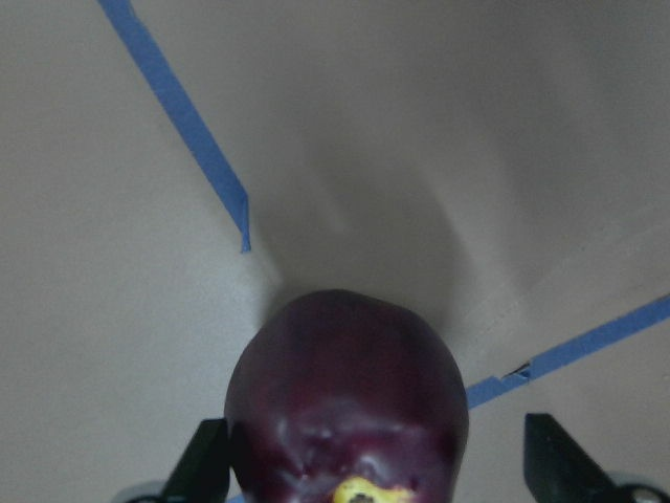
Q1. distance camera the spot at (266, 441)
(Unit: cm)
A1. Roughly 13.7 centimeters.

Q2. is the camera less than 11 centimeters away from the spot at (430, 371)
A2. No.

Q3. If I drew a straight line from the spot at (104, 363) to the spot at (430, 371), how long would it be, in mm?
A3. I'd say 137 millimeters.

